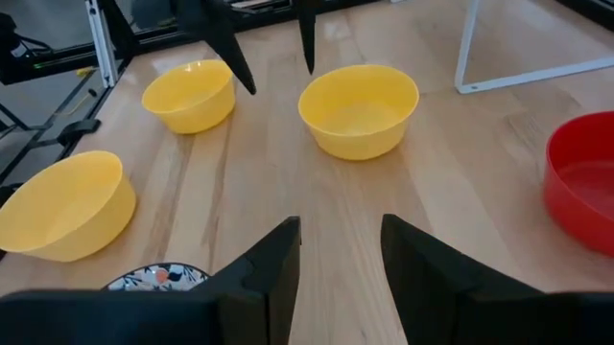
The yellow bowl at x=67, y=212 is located 14.2 in from the end effector's fingertips.
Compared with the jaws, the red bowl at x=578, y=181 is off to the right.
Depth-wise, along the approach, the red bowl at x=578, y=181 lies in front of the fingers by 5.5 in.
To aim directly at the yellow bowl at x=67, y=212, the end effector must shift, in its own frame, down.
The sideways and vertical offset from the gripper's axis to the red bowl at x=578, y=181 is 8.3 in to the right and 1.6 in down.
